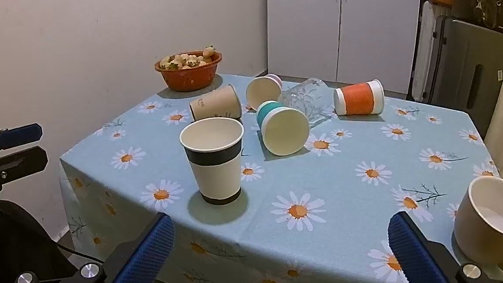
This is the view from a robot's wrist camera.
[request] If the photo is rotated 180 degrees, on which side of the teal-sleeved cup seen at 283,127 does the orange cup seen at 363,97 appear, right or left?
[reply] left
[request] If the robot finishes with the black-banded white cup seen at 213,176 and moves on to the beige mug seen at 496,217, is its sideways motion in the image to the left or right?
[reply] right
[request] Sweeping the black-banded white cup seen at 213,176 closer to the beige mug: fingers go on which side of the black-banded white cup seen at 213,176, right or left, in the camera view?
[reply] left
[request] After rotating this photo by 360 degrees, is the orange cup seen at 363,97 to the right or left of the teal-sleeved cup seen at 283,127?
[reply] right
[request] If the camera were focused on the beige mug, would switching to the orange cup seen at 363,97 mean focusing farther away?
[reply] yes
